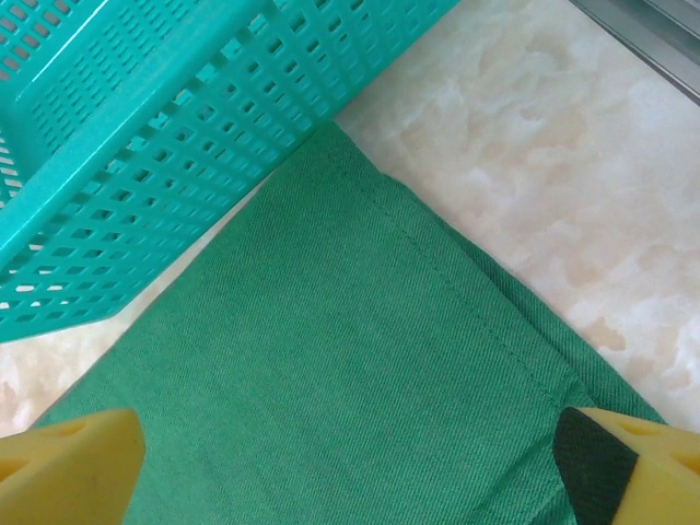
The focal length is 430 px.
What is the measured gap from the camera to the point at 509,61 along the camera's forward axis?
0.188 m

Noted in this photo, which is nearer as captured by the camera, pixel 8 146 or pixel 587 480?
pixel 587 480

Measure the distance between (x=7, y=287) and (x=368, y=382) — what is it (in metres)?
0.140

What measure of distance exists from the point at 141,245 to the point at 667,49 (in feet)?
0.763

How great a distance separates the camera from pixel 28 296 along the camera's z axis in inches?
6.55

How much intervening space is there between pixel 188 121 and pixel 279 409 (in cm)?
12.5

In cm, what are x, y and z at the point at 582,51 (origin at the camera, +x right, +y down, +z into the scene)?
(9.7, -9.0, 17.8)

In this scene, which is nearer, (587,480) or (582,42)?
(587,480)

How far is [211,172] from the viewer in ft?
0.586

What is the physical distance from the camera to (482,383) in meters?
0.165

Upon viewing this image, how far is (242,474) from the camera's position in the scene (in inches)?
7.68

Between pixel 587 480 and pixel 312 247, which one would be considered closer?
pixel 587 480

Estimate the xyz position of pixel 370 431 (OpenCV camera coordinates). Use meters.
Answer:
(0.008, 0.068, 0.178)

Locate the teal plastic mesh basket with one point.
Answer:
[131,131]

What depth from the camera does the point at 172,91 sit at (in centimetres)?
11.4

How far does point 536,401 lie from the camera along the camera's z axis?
0.157 m

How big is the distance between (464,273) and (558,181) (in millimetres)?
53

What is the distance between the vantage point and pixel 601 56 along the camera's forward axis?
6.90 inches
